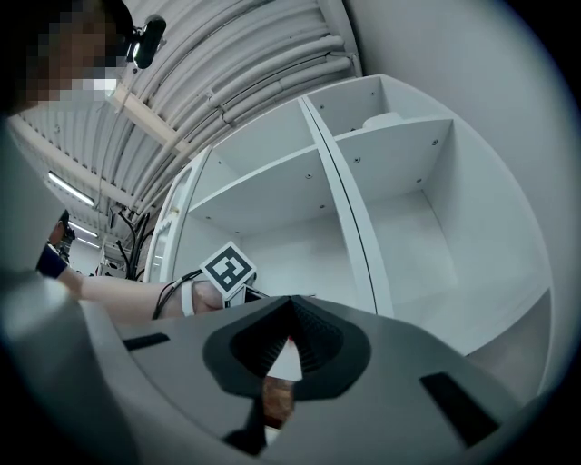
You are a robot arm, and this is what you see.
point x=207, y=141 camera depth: 1.008m
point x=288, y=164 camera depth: 0.245m
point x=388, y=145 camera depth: 0.205m
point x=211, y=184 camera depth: 0.454m
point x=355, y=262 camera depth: 0.131m
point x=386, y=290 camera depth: 0.108m
